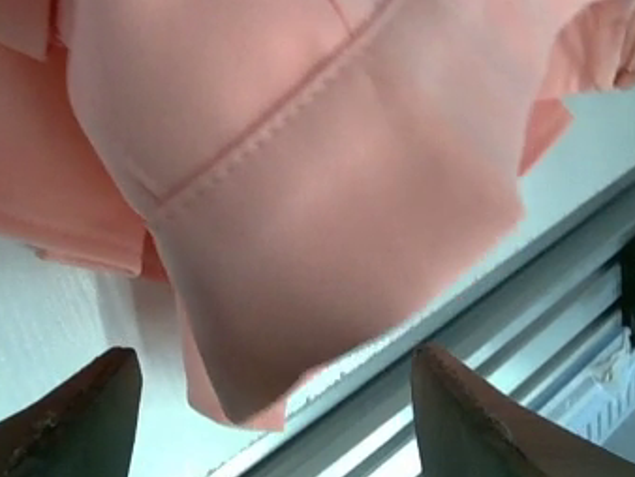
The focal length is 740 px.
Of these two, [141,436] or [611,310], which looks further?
[611,310]

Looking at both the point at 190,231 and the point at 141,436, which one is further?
the point at 141,436

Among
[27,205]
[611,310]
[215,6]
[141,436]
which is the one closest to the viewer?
[215,6]

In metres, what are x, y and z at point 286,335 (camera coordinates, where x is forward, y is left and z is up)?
(0.120, 0.005, -0.016)

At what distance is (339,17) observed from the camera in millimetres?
121

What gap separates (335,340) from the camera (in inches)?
4.77

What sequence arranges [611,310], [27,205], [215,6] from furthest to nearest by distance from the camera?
[611,310] > [27,205] > [215,6]

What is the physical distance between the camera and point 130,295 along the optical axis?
0.21m

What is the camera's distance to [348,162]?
11.9 cm

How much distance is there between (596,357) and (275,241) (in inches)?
13.86

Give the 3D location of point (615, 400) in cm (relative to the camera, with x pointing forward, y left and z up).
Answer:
(44.9, -18.0, -9.9)

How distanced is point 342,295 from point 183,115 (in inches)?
1.50

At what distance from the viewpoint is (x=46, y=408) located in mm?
103

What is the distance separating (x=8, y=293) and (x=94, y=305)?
0.03 m

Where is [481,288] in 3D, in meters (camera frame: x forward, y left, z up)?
(0.354, -0.078, -0.024)

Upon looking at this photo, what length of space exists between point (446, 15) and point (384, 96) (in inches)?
1.54

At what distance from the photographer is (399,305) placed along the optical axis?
121mm

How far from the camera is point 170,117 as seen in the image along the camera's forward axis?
0.11 m

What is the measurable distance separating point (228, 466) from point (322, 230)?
17.7cm

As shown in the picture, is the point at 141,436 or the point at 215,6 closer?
the point at 215,6

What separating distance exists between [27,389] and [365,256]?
122 mm

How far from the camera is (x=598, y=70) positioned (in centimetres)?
30.5

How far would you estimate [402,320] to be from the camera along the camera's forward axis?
12.1 centimetres
